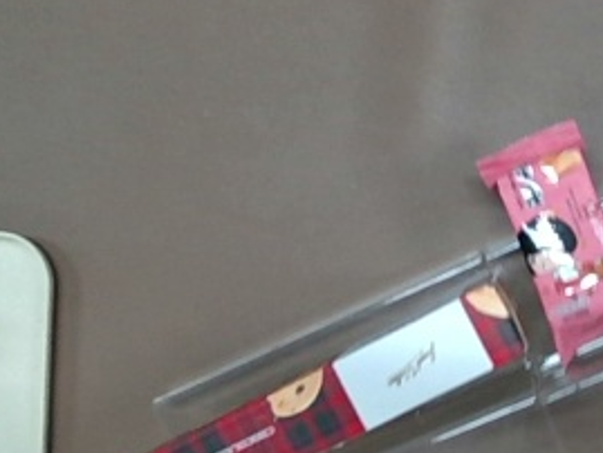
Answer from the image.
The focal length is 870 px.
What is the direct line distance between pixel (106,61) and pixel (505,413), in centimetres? 34.5
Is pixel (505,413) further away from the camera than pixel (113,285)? nope
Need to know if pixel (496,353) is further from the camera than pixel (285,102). nope
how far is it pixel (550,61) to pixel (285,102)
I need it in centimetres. 16.7
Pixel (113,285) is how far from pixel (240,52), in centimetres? 17.5
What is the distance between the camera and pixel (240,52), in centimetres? 57.8
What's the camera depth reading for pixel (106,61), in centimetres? 60.2
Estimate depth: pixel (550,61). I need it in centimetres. 52.5
